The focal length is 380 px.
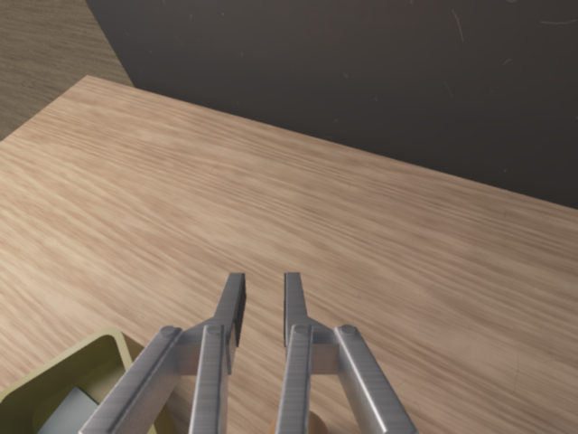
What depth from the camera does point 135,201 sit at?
1.391 ft

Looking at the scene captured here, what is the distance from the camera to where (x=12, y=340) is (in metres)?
0.34

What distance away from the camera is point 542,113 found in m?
0.35

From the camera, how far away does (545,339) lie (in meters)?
0.27

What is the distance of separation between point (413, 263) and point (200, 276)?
0.19 metres

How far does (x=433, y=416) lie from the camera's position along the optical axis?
0.25m

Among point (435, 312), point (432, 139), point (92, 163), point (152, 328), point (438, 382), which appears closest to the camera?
point (438, 382)

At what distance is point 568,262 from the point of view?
0.987 feet

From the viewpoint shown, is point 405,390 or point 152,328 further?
point 152,328

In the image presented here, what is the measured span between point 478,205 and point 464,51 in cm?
14.2

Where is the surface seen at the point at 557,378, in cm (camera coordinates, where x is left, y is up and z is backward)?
(-18.3, -11.0, -25.5)

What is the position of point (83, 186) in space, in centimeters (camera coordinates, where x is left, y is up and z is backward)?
(24.8, 3.7, -45.4)

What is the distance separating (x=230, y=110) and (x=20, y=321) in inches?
15.84

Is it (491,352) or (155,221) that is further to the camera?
(155,221)

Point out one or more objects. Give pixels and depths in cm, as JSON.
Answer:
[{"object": "tile", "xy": [70, 413], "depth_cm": 28.5}]

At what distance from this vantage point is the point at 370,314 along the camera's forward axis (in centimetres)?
30.3

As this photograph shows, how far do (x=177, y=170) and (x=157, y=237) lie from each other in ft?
0.31

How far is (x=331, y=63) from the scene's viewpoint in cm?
43.3
